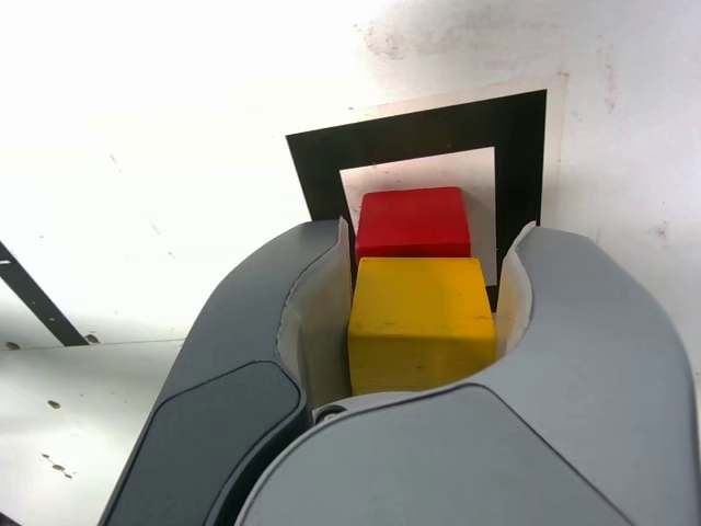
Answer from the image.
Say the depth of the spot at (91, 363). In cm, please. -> Approx. 28.3 cm
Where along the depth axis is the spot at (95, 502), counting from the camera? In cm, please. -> Approx. 44.0 cm
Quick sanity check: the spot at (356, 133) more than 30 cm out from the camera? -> No
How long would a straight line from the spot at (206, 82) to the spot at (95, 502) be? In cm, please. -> Approx. 47.1 cm
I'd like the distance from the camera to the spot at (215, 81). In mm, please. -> Approx. 160 mm
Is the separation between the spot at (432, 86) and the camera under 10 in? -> Yes
